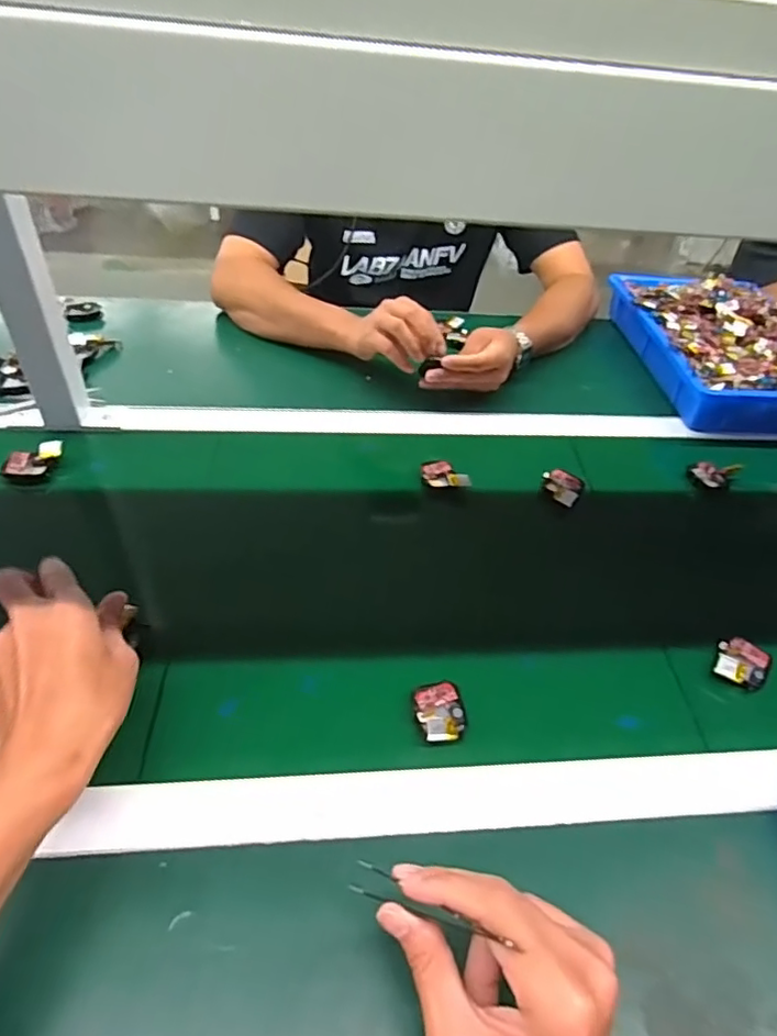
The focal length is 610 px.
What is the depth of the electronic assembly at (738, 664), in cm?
51.2
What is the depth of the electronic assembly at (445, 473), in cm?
65.9
